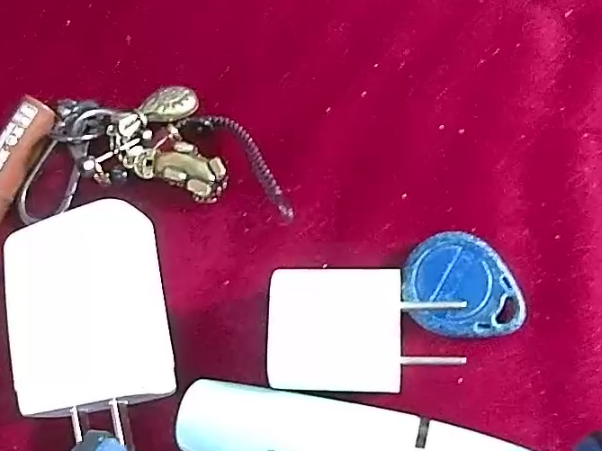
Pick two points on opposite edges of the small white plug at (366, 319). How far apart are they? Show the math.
Physical span ≈ 2.7 cm
Endpoints: (365, 391), (367, 269)
Span in pixels = sqrt((367 - 365)^2 + (391 - 269)^2) = 122 px
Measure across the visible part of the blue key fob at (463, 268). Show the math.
Physical span ≈ 2.8 cm
Endpoints: (463, 231), (463, 338)
Span in pixels = 338 - 231 = 107 px
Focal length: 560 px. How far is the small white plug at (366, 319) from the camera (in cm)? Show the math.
Distance = focal length * physical span / span in pixels = 560 * 2.7 / 122 = 12.4 cm
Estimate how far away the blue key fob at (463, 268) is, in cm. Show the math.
Distance = focal length * physical span / span in pixels = 560 * 2.8 / 107 = 14.7 cm
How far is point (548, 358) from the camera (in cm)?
13.9
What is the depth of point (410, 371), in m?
0.141
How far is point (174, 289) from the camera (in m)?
0.149
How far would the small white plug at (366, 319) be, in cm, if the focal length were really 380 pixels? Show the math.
Distance = focal length * physical span / span in pixels = 380 * 2.7 / 122 = 8.4 cm
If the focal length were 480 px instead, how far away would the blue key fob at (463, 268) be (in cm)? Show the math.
Distance = focal length * physical span / span in pixels = 480 * 2.8 / 107 = 12.6 cm
